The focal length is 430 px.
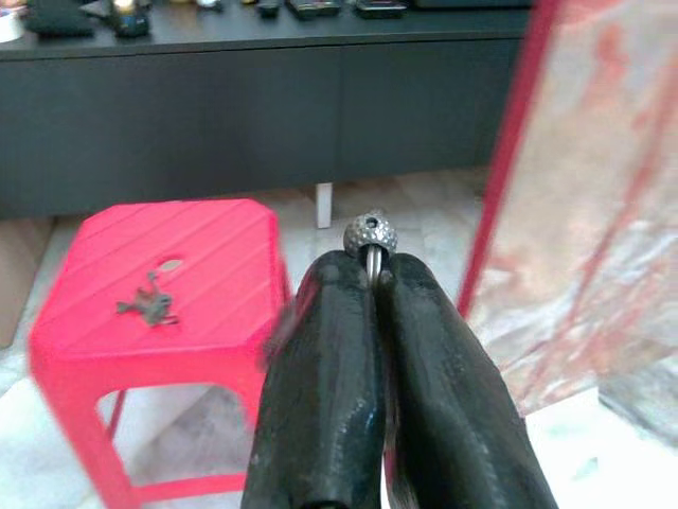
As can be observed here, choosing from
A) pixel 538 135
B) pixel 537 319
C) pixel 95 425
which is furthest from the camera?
pixel 95 425

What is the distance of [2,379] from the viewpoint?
0.856 meters

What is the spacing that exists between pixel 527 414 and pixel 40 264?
44.87 inches

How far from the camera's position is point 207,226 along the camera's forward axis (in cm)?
56.1

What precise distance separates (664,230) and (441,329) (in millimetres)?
444

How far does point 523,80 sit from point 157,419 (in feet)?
2.752

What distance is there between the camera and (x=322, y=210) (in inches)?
46.20

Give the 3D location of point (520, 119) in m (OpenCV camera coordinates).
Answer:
(0.110, -0.075, 0.255)

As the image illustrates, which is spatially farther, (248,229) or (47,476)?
(47,476)

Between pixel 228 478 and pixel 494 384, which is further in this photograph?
pixel 228 478

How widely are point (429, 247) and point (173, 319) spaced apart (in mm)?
853

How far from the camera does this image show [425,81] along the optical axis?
90.3cm

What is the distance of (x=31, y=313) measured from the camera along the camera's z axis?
0.969 m

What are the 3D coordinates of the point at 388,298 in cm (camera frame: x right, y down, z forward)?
(0.9, 1.0, 7.7)

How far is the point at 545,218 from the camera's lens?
0.321m

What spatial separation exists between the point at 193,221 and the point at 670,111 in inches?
19.97

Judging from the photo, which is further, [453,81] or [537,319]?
[453,81]

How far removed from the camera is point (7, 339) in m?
0.903

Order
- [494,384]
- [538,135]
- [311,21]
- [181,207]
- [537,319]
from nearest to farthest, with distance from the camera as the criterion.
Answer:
[494,384] → [538,135] → [537,319] → [181,207] → [311,21]

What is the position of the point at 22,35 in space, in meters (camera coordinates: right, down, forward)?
(-0.549, -0.364, 0.745)

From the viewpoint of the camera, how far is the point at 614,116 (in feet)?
0.908

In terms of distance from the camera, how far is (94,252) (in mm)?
518

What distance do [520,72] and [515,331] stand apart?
0.857 feet
